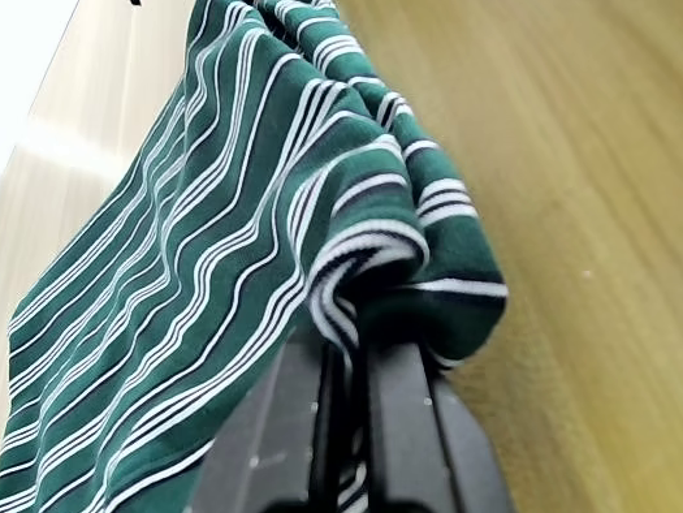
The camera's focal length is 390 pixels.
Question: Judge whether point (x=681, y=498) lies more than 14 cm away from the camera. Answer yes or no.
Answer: no

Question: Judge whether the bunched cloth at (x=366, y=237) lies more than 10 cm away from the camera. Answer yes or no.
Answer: no

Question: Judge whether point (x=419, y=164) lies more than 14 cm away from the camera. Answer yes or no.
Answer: no

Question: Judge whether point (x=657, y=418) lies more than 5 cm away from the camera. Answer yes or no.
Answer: yes

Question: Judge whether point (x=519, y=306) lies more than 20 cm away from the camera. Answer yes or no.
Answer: no

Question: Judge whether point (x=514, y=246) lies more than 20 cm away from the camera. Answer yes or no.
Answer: no

